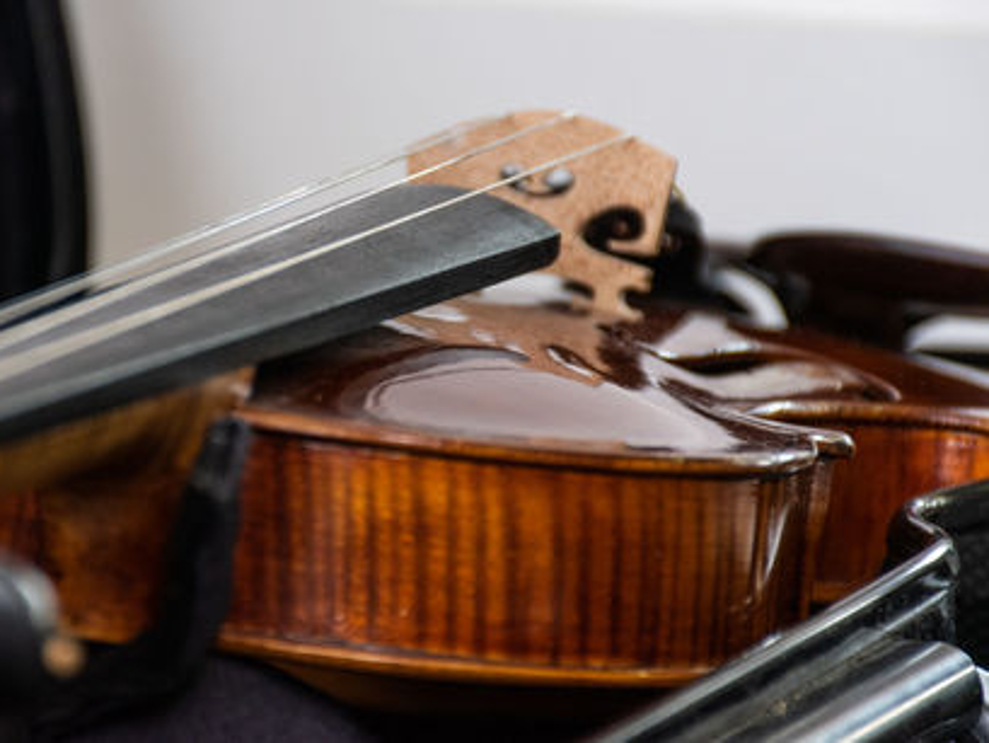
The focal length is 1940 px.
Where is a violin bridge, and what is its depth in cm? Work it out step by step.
Location: (569, 192)
Edges: (463, 131), (658, 245)
Span in pixels = √((658 - 463)² + (245 - 131)²) = 226 px
Real span ≈ 3.3 cm
Depth = focal length · real span / span in pixels = 1940 · 3.3 / 226 = 28.3 cm
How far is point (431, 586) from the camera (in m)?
0.21
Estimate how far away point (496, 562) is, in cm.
21.1
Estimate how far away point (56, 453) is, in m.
0.18
